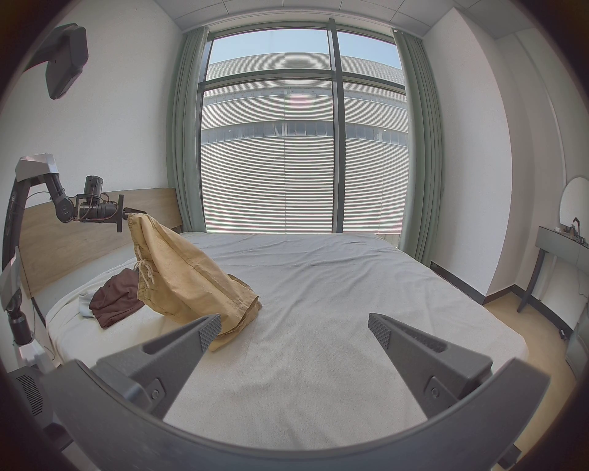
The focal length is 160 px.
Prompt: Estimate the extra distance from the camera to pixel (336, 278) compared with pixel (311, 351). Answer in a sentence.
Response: From the camera, pixel (336, 278) is more distant than pixel (311, 351) by 34.8 centimeters.

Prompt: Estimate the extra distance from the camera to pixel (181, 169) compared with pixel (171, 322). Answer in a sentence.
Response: From the camera, pixel (181, 169) is more distant than pixel (171, 322) by 87.1 centimeters.

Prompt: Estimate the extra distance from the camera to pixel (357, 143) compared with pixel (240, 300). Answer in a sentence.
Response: From the camera, pixel (357, 143) is more distant than pixel (240, 300) by 92.1 centimeters.

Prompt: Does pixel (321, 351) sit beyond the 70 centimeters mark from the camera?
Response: no

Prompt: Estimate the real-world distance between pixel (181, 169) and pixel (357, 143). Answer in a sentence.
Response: The 3D distance between pixel (181, 169) and pixel (357, 143) comes to 171.5 centimeters.

